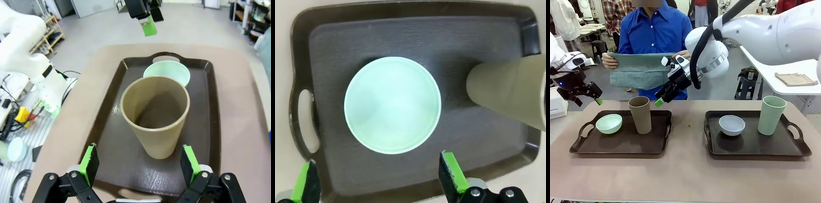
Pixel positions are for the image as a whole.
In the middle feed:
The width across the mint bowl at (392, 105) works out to 12 centimetres.
